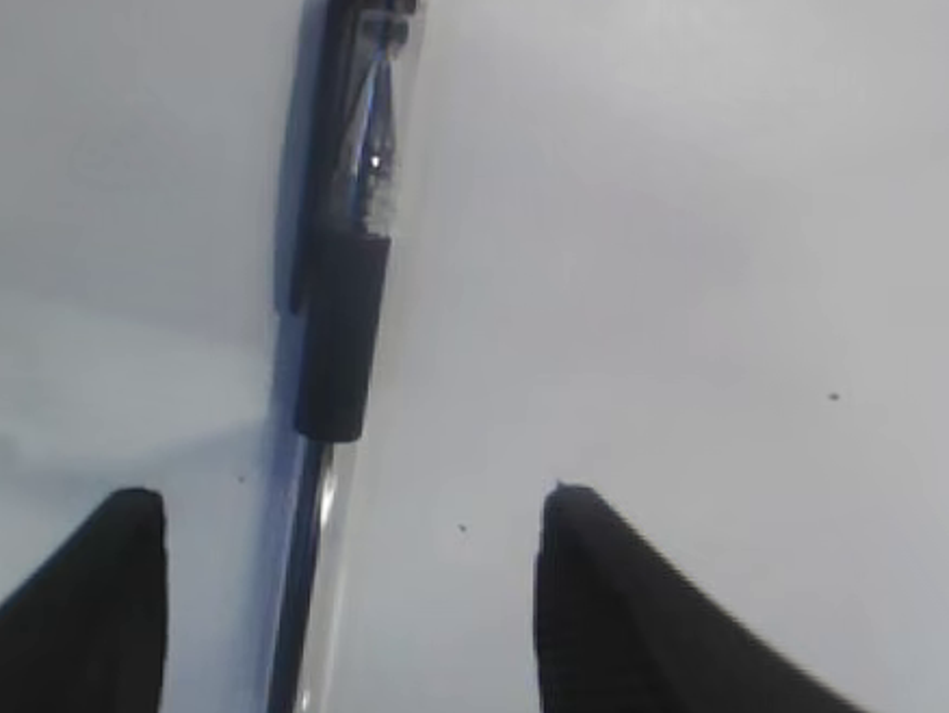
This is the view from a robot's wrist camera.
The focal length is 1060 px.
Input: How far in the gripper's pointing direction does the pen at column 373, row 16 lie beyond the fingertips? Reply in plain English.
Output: Along the gripper's pointing direction, the pen at column 373, row 16 lies ahead of the fingertips by 4.3 cm.
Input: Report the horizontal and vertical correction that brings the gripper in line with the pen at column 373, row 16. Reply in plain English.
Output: Getting the TCP in line with the pen at column 373, row 16 takes 0.2 cm right and 5.5 cm up.
